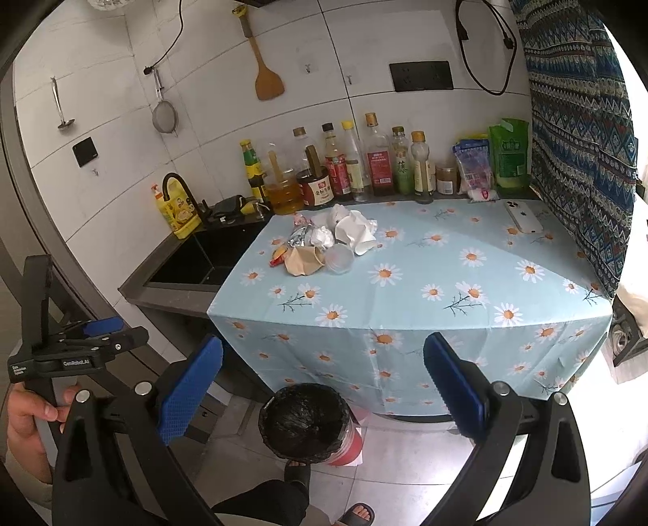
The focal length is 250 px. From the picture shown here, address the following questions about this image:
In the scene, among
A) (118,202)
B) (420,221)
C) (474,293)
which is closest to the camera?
(474,293)

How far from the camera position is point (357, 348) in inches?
17.25

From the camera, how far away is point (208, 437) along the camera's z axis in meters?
1.034

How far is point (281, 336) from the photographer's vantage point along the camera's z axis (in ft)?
1.611

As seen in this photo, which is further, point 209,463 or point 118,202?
point 209,463

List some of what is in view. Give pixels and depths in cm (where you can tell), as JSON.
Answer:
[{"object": "white wall tiles", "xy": [324, 48]}, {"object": "wooden spatula", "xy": [267, 81], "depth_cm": 60.1}]

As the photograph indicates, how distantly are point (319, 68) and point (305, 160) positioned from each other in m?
0.301

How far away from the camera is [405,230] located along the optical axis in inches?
22.15

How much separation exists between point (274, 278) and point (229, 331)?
0.170 meters

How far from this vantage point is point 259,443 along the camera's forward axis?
100.5 centimetres

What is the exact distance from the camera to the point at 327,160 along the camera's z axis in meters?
0.692

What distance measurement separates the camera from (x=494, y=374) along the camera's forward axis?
396 mm

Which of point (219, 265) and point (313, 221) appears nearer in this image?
point (313, 221)

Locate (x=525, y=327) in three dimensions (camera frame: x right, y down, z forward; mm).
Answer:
(331, 95, 292)

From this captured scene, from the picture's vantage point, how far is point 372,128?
61.0 centimetres

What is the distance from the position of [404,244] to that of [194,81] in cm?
90.7

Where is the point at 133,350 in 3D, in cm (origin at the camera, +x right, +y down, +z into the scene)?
(-73.7, 32.4, 73.5)

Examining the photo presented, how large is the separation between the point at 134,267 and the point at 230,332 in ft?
1.872
